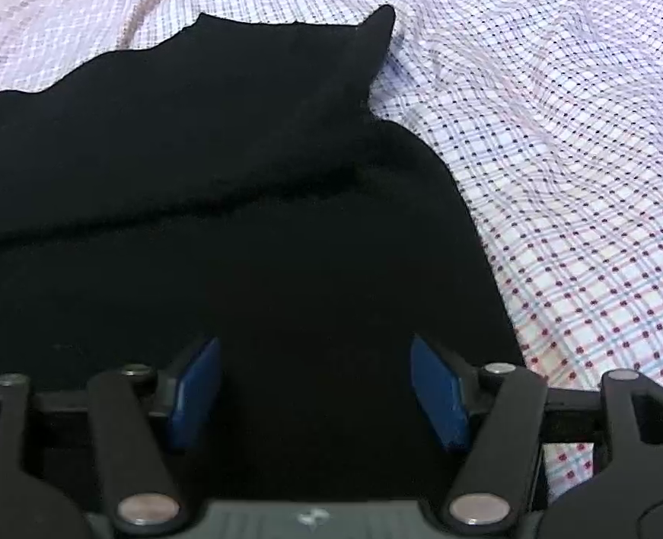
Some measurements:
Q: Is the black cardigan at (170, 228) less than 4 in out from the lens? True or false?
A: false
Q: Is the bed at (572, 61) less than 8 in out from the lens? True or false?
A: false
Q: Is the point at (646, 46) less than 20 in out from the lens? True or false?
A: true
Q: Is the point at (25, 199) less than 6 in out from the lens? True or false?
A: false
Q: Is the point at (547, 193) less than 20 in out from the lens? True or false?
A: true
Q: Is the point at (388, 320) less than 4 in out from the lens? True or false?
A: false
